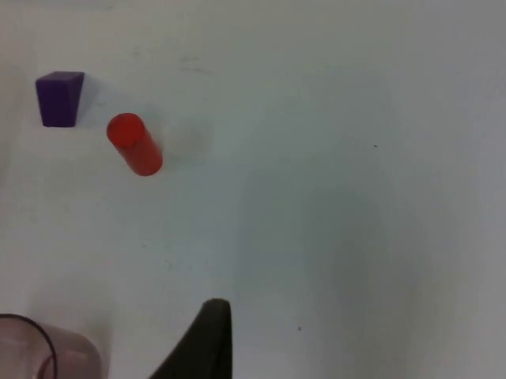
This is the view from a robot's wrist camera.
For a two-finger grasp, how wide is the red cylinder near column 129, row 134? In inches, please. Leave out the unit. 1.1
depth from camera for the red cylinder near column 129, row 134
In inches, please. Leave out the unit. 14.4
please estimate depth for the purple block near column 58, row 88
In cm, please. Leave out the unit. 42.2
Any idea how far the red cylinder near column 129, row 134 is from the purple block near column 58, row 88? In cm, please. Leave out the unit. 10.5
